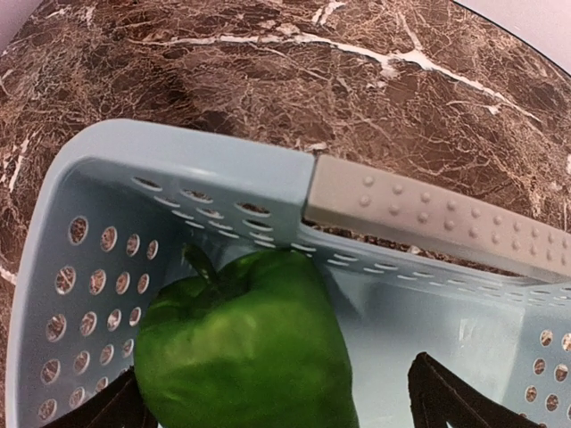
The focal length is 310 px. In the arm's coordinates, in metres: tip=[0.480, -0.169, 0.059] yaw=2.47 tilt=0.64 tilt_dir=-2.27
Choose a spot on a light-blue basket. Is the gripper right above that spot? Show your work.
Light-blue basket: pixel (163, 168)
Spot straight below the gripper: (285, 377)
Gap right in the image: about -0.026 m
Gap up in the image: about 0.056 m
Image right, in the arm's axes = (cos(yaw), sin(yaw)) = (cos(2.47), sin(2.47)) = (-0.783, 0.622)
Image up, in the arm's axes = (-sin(yaw), cos(yaw)) = (-0.622, -0.783)
Move = gap right * image right + gap up * image up = -0.026 * (-0.783, 0.622) + 0.056 * (-0.622, -0.783) = (-0.014, -0.060) m
Target = tip + move = (0.480, -0.169) + (-0.014, -0.060) = (0.466, -0.229) m
Length of the move = sqrt((-0.014)^2 + (-0.060)^2) = 0.062 m
Lined up (within 0.02 m)? 0.062 >= 0.02, so no
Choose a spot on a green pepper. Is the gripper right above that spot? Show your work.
Green pepper: pixel (241, 348)
Spot straight below the gripper: (285, 377)
Gap right in the image: about -0.011 m
Gap up in the image: about 0.017 m
Image right, in the arm's axes = (cos(yaw), sin(yaw)) = (cos(2.47), sin(2.47)) = (-0.783, 0.622)
Image up, in the arm's axes = (-sin(yaw), cos(yaw)) = (-0.622, -0.783)
Move = gap right * image right + gap up * image up = -0.011 * (-0.783, 0.622) + 0.017 * (-0.622, -0.783) = (-0.002, -0.020) m
Target = tip + move = (0.480, -0.169) + (-0.002, -0.020) = (0.478, -0.189) m
Length of the move = sqrt((-0.002)^2 + (-0.020)^2) = 0.02010 m
Lined up (within 0.02 m)? 0.02010 >= 0.02, so no
